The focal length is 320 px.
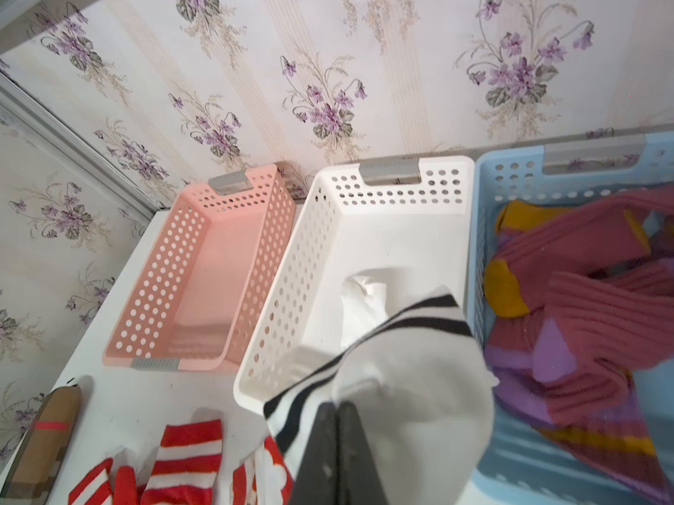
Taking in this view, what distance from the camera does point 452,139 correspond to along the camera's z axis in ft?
1.401

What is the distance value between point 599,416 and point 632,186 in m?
0.222

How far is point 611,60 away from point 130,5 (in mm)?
547

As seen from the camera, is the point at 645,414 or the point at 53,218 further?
the point at 53,218

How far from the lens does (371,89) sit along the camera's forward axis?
1.315 feet

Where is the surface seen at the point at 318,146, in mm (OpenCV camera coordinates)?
(-28, -154, 492)

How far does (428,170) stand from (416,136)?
74 millimetres

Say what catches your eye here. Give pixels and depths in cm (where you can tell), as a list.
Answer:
- banded sock (412, 380)
- white basket (308, 252): 43.2 cm

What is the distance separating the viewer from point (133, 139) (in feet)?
1.926

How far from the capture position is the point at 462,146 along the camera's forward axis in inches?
17.00

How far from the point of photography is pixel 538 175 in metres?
0.351

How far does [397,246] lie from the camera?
437 mm

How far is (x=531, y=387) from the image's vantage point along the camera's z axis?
0.290m

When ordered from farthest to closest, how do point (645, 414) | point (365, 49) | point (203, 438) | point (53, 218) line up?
point (53, 218), point (203, 438), point (365, 49), point (645, 414)

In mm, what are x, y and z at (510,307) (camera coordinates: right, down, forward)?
(173, 51, 324)

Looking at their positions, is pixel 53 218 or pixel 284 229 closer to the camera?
pixel 284 229

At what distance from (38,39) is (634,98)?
774 millimetres

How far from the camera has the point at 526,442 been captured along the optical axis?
0.287 m
